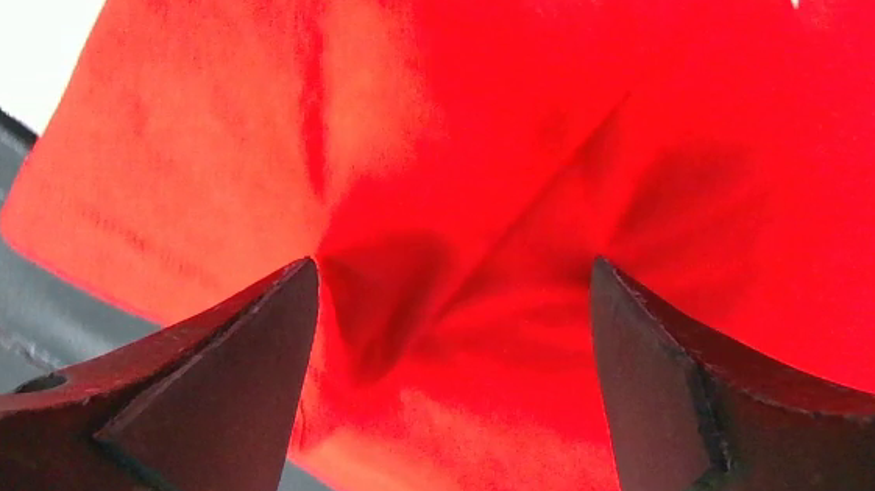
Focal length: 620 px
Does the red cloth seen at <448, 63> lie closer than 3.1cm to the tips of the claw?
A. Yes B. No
B
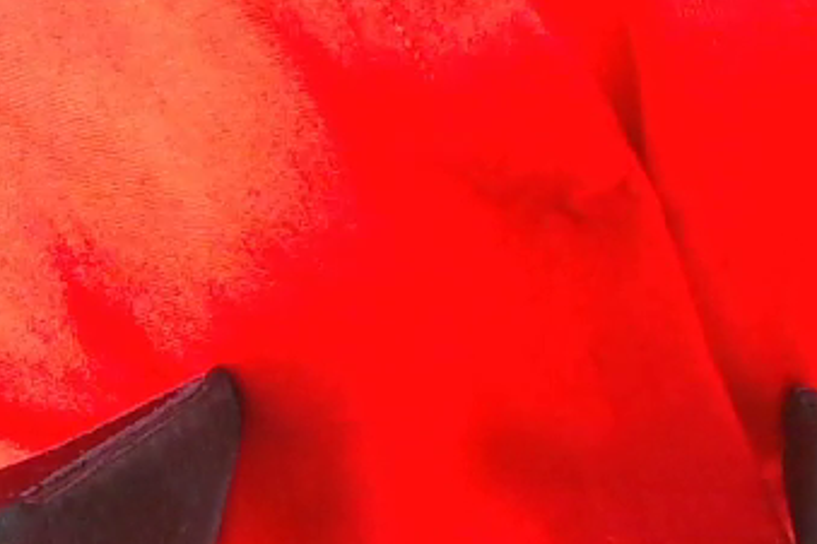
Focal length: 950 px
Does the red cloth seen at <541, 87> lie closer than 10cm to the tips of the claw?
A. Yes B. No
A
